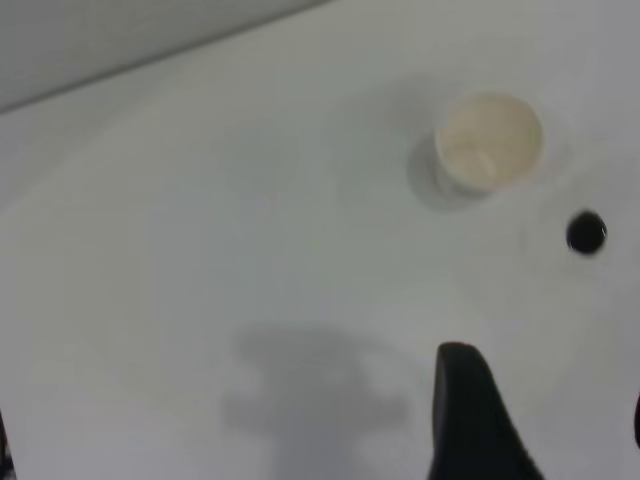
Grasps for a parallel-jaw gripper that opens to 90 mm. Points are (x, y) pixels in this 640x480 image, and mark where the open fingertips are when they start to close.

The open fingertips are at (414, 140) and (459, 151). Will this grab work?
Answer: Yes

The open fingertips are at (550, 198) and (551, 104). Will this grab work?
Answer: No

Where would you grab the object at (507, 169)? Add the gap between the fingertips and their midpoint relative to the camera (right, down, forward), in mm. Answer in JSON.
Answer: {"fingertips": [[445, 196], [446, 105]], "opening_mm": 90, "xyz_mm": [114, -93, 589]}

